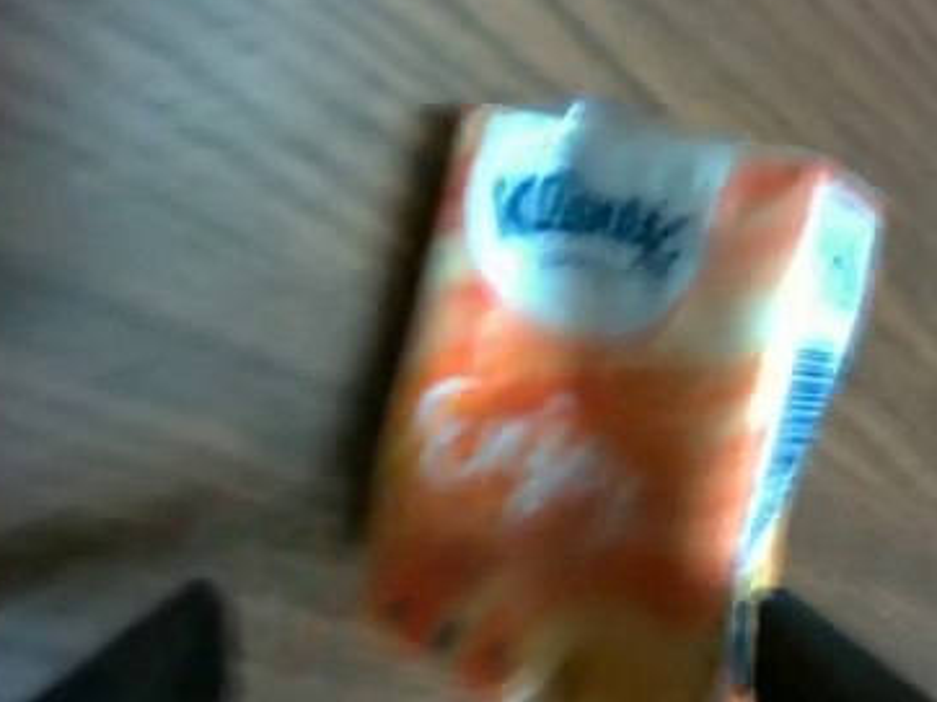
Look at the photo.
(1) Along the gripper's pointing direction, would the orange box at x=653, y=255 lie beyond a 5 cm advance? True or false?
Solution: false
(2) How should I move — left/right, up/down — so the gripper aims at the orange box? Answer in a sentence.
Solution: Move 1.8 cm right and 3.7 cm up to align with the orange box.
